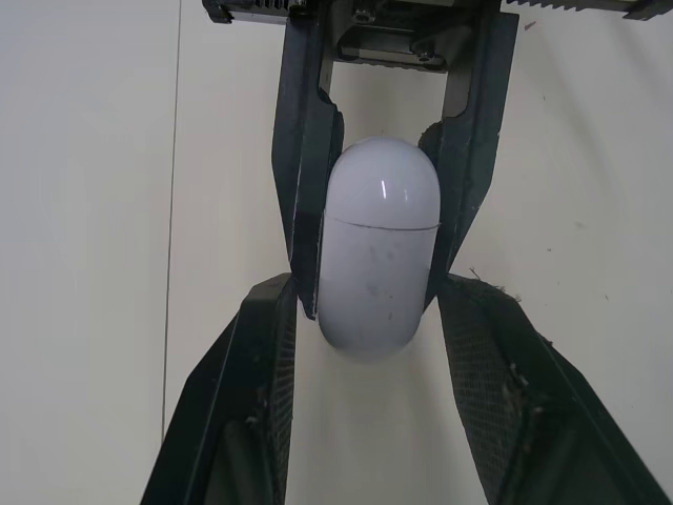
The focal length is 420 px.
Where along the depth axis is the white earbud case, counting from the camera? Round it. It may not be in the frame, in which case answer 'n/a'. ~8 cm
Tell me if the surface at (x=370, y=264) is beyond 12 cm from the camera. no
